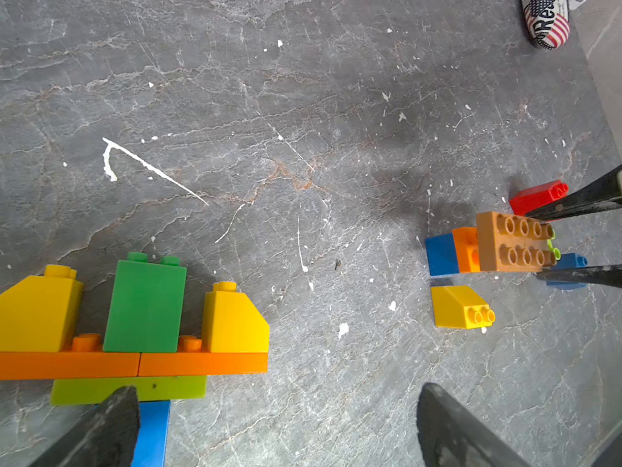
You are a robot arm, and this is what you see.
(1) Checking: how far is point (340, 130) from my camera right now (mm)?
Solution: The z-distance from the camera to point (340, 130) is 259 mm.
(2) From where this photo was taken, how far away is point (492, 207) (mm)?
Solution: The depth at point (492, 207) is 351 mm.
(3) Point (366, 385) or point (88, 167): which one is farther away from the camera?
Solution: Given point (366, 385) and point (88, 167), the farther one from the lens is point (366, 385).
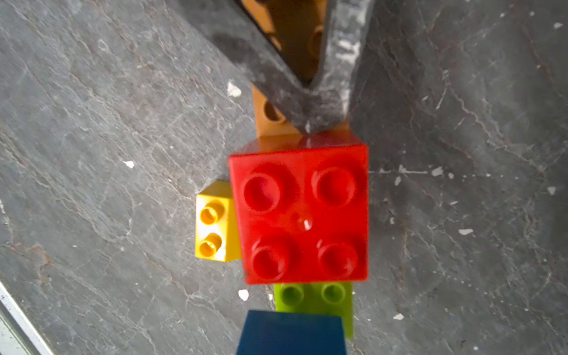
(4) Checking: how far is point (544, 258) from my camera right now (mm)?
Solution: The z-distance from the camera to point (544, 258) is 163 mm.
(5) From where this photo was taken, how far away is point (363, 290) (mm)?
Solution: The depth at point (363, 290) is 179 mm.
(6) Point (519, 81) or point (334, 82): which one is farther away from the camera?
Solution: Given point (519, 81) and point (334, 82), the farther one from the lens is point (519, 81).
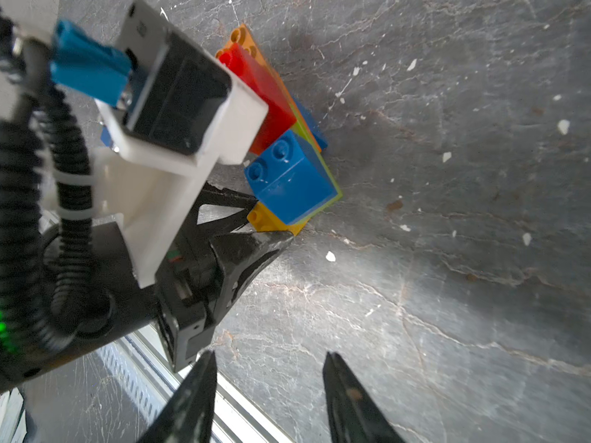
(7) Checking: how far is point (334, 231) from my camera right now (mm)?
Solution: The z-distance from the camera to point (334, 231) is 199 mm.
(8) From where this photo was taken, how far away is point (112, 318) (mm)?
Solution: The depth at point (112, 318) is 108 mm.
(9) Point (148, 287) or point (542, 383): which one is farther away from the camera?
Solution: Given point (148, 287) and point (542, 383), the farther one from the lens is point (542, 383).
